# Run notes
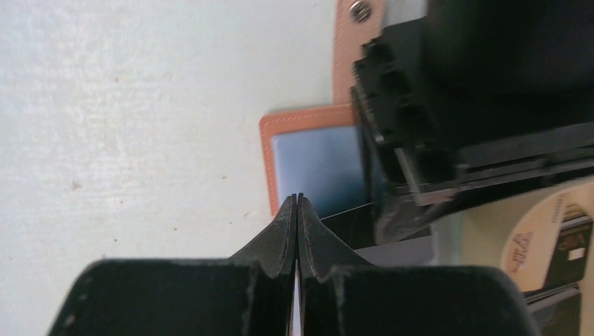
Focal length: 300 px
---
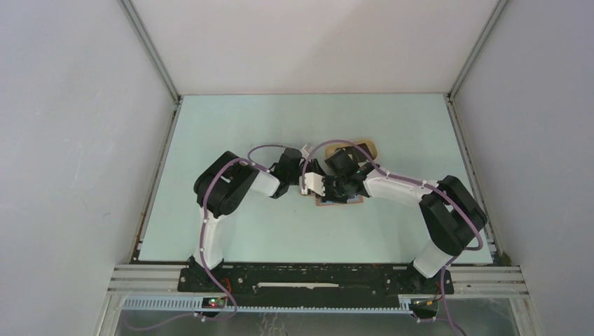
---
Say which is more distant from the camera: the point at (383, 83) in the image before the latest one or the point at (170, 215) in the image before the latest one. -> the point at (170, 215) in the image before the latest one
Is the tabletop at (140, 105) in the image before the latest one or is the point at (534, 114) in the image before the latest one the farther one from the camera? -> the tabletop at (140, 105) in the image before the latest one
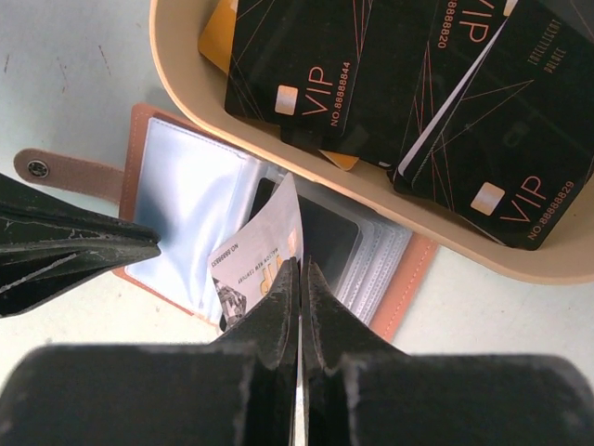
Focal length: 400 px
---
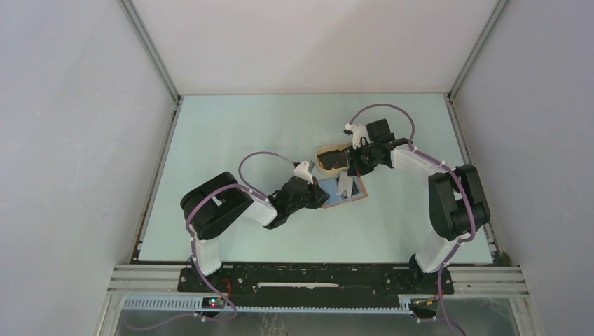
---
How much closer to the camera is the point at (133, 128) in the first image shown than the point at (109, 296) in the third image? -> 3.8 inches
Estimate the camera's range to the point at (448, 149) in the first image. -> roughly 3.2 inches
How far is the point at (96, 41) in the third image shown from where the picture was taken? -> roughly 8.1 inches
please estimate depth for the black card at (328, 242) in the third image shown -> roughly 6.6 inches
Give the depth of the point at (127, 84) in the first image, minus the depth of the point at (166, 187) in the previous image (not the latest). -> -2.3 inches
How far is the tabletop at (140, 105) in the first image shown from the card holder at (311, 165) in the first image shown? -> roughly 3.6 inches
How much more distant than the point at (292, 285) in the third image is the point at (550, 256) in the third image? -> roughly 1.1 inches
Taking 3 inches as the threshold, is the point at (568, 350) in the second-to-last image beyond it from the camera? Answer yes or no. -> yes
